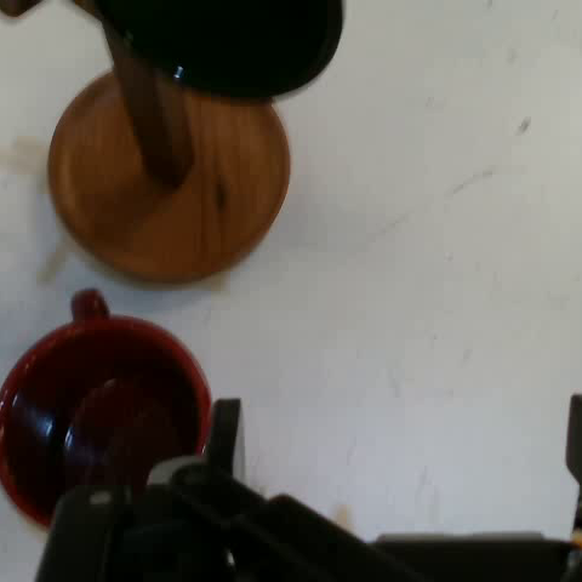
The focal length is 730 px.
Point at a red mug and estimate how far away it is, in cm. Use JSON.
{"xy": [106, 400], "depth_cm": 41.5}
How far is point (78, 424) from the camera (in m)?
0.41
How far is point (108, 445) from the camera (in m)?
0.41
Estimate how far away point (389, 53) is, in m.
0.49
